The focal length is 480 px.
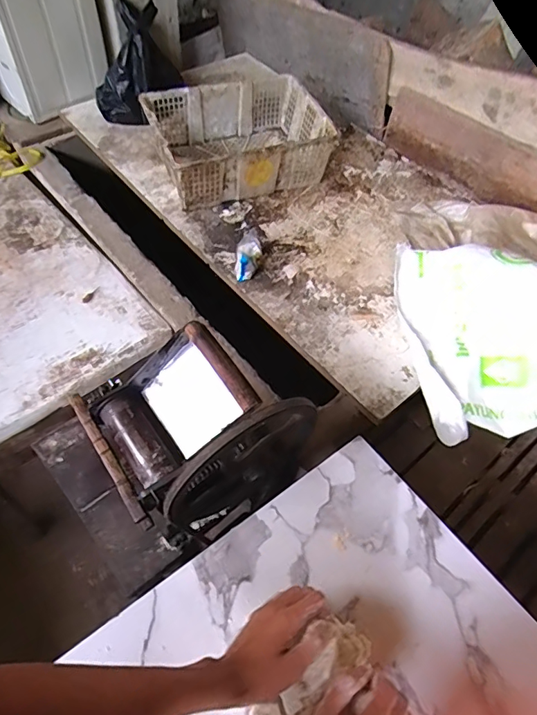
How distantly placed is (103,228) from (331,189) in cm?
66.0

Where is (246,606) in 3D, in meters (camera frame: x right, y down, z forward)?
(-0.028, 0.308, 0.589)

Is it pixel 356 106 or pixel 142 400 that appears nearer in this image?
pixel 142 400

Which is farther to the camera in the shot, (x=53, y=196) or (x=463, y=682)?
(x=53, y=196)

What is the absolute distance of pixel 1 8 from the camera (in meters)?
1.277

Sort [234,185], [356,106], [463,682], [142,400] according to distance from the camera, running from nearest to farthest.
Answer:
[463,682]
[142,400]
[234,185]
[356,106]

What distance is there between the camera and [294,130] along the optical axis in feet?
4.830

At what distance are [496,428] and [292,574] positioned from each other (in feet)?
1.892

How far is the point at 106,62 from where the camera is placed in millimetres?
1528

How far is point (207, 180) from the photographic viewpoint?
4.133ft

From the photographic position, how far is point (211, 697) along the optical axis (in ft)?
1.450

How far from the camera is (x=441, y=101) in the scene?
1386 mm

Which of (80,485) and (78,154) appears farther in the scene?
(78,154)

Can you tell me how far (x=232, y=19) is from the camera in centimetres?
177.3

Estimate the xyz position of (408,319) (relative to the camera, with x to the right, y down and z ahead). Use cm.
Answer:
(30.2, -8.3, 103.2)

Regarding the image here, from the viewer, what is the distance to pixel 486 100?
129.2 centimetres

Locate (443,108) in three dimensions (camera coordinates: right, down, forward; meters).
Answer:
(0.511, -0.725, 1.393)

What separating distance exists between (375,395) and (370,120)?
3.428 feet

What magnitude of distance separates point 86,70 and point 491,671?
5.888 feet

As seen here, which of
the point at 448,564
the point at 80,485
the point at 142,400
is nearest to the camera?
the point at 448,564

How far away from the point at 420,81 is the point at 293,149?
473 mm

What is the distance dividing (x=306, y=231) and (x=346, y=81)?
65.9 cm

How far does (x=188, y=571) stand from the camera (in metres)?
0.610
